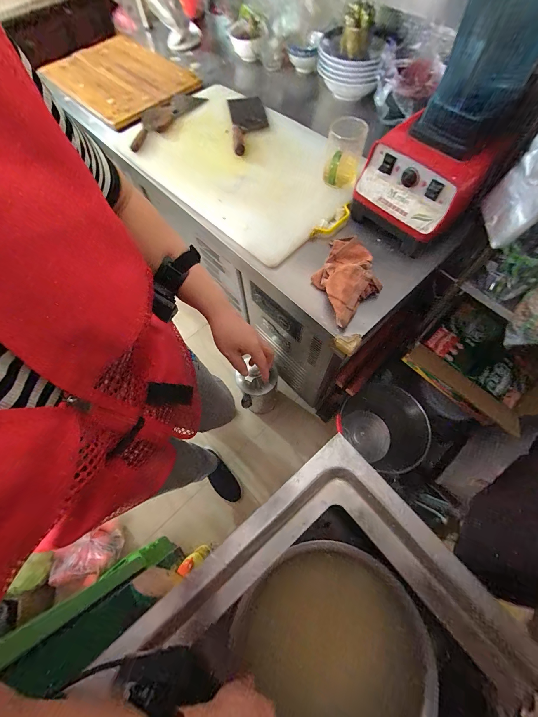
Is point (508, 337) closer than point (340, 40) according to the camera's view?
Yes

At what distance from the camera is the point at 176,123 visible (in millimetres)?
760

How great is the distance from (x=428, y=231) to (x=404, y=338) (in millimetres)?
436

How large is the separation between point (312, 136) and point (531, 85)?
0.44 metres

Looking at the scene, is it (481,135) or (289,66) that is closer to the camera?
(481,135)

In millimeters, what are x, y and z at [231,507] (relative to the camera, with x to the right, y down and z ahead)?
(-146, 577, 1101)

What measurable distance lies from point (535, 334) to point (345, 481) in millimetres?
494

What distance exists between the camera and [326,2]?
2.542ft

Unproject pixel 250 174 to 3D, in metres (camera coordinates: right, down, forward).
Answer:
(-0.045, -0.454, 0.701)

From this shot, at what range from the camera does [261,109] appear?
79.6 centimetres

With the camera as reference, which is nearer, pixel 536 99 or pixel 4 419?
pixel 4 419

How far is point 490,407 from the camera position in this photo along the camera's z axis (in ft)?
2.56

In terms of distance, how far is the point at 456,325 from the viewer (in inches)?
31.06

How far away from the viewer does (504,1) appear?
472 mm

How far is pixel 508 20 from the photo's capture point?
0.51 m

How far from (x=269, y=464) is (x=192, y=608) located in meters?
0.80

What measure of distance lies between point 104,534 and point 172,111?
4.518ft

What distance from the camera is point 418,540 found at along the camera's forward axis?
1.352 ft

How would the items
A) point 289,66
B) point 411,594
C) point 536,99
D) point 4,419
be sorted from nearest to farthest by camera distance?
1. point 4,419
2. point 411,594
3. point 536,99
4. point 289,66

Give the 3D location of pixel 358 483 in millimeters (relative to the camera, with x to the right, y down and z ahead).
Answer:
(140, 196, 447)

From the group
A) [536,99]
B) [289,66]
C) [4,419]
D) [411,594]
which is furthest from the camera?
[289,66]

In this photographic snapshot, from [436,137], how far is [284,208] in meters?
0.32

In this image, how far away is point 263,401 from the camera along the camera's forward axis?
4.117ft
